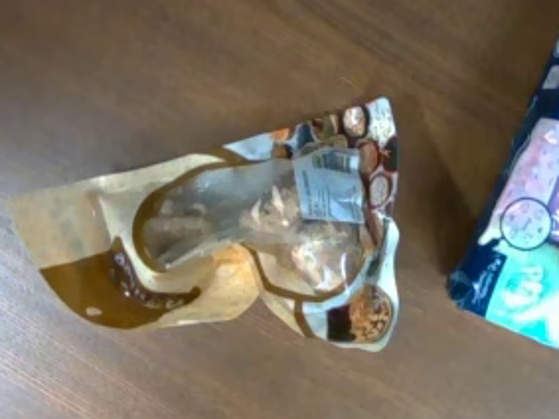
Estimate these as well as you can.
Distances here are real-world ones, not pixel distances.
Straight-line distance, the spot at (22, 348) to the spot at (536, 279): 32.5 centimetres.
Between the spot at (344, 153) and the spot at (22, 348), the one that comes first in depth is the spot at (344, 153).
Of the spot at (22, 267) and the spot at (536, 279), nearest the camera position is the spot at (536, 279).
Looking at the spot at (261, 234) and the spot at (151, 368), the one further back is the spot at (151, 368).
